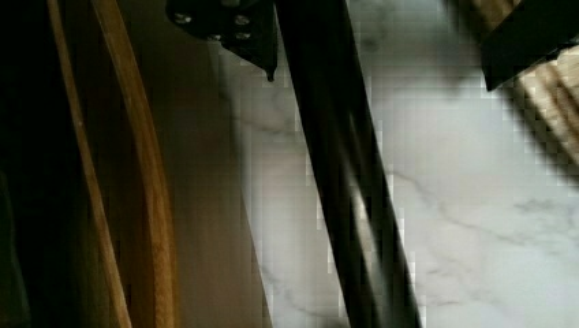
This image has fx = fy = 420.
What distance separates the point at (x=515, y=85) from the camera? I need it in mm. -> 187
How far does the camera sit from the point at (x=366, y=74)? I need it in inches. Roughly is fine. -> 8
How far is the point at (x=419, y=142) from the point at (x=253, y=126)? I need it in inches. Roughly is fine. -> 3
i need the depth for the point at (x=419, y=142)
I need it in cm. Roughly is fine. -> 20
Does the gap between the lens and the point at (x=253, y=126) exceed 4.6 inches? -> Yes.
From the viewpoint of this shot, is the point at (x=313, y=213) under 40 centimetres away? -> Yes.
